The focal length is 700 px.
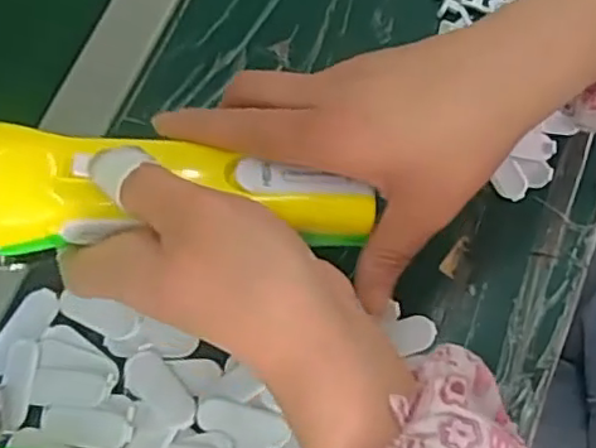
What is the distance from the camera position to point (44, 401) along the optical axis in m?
0.404

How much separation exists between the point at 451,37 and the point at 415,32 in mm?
168

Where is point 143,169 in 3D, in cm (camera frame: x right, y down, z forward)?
(-5.5, -2.0, 27.6)

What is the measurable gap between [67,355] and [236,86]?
0.612 feet

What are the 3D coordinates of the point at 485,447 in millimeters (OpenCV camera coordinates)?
(66, 78, 238)

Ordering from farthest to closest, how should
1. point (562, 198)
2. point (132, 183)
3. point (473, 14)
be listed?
point (473, 14)
point (562, 198)
point (132, 183)

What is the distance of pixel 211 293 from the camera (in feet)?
0.818

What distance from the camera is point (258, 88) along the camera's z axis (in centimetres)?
31.3

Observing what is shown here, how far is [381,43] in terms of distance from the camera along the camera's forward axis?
1.491ft

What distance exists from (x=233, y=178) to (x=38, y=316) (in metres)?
0.177

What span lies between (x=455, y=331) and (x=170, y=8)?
0.280 metres

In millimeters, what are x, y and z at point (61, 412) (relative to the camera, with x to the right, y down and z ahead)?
(-121, 99, 400)

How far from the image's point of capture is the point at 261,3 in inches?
18.47

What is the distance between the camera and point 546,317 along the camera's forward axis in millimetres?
384

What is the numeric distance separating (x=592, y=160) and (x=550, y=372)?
136 millimetres

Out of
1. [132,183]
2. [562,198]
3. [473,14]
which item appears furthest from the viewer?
[473,14]

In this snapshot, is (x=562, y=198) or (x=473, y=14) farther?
(x=473, y=14)

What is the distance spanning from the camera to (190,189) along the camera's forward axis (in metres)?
0.269

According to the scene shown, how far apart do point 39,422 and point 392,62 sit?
0.268 metres

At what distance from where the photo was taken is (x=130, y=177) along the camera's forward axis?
0.902ft

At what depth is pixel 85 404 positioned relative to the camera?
39.8cm
